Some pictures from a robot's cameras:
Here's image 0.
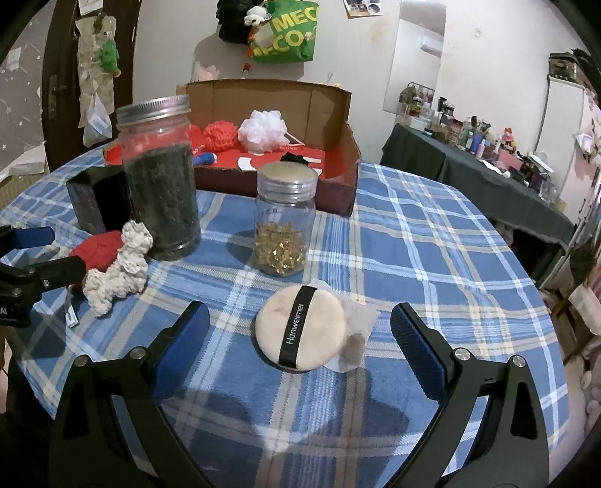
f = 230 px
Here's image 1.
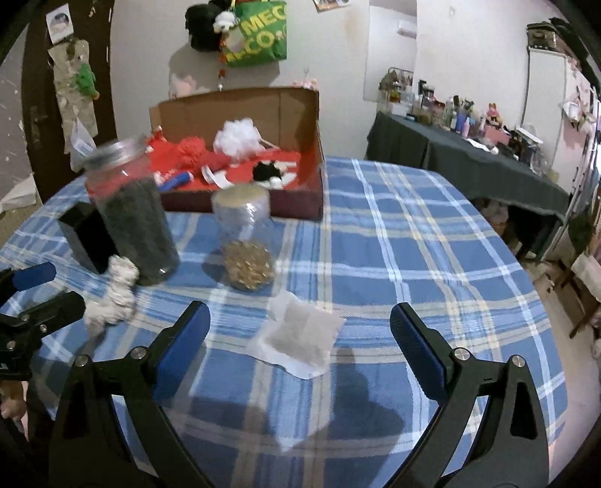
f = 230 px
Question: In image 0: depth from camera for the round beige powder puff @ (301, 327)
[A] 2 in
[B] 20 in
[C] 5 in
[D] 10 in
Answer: C

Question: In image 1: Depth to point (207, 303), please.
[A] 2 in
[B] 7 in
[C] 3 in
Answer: B

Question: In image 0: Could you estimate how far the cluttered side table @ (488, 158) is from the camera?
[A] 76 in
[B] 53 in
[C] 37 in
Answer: C

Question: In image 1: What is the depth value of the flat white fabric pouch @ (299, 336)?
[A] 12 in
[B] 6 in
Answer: B

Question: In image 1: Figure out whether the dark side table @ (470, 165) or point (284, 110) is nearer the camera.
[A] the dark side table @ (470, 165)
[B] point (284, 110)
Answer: B

